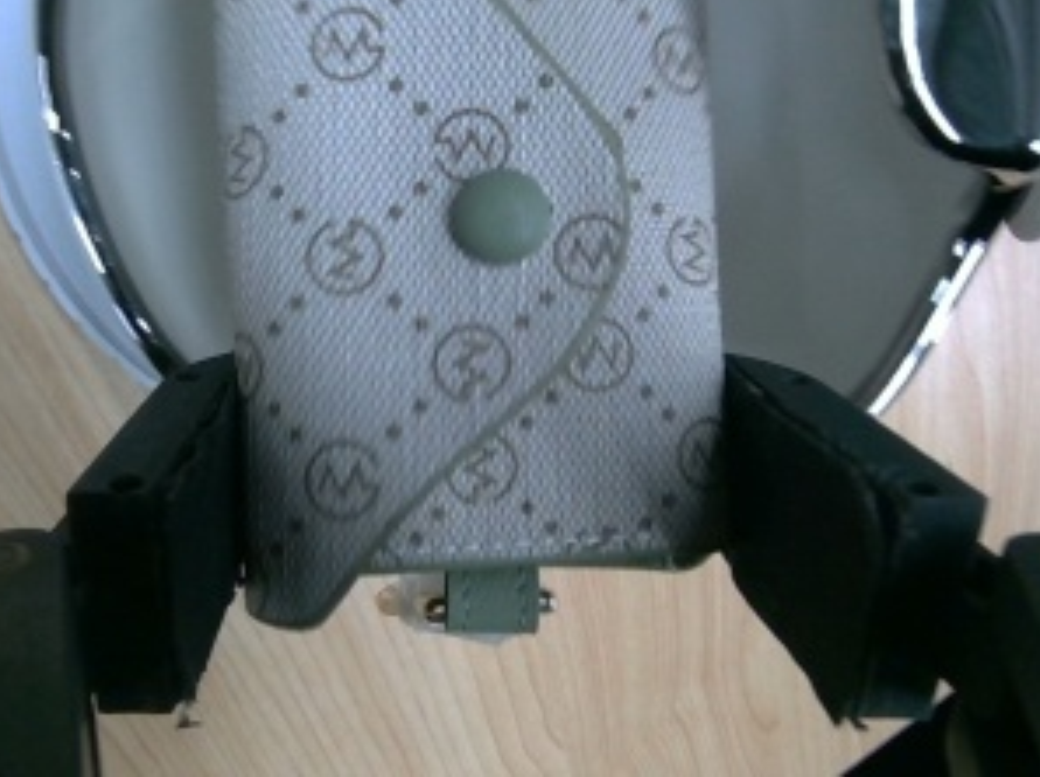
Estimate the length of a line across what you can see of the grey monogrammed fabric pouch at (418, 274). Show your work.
Real size ≈ 4.9 cm
Edge pixels: (236, 283), (712, 260)
Size in the image = √((712 − 236)² + (283 − 260)²) = 477 px
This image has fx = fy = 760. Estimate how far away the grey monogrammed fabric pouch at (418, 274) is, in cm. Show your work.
Distance = focal length × real size / size in the image = 760 × 4.9 / 477 = 7.8 cm
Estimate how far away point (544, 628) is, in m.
0.245
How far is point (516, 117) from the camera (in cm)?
7.5
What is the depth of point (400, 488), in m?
0.076
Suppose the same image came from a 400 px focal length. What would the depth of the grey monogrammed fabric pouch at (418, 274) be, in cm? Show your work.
Distance = focal length × real size / size in the image = 400 × 4.9 / 477 = 4.1 cm
